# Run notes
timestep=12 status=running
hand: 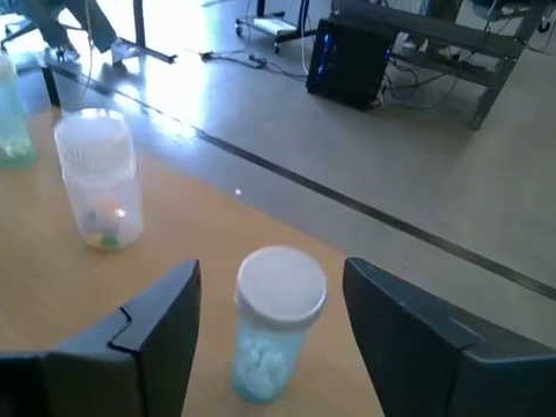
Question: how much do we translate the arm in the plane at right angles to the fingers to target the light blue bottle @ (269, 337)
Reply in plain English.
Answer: 0.3 cm left and 1.9 cm down to line up with the light blue bottle @ (269, 337).

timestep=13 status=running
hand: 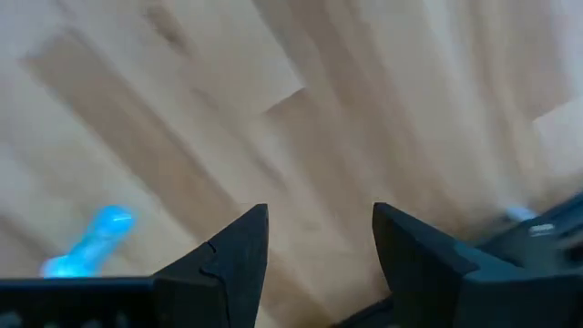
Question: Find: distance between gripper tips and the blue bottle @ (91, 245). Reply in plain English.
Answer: roughly 19.5 cm

